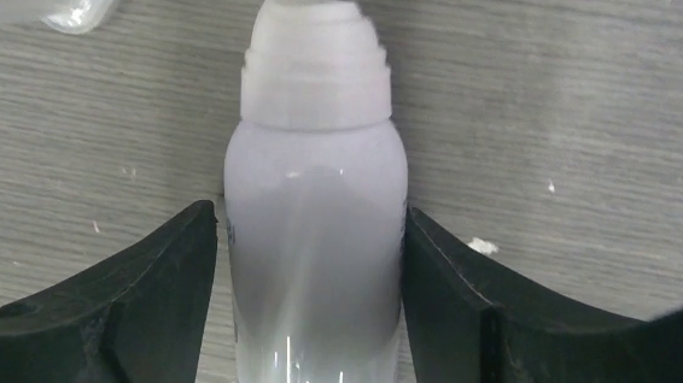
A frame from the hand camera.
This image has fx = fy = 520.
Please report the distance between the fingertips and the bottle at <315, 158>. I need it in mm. 37 mm
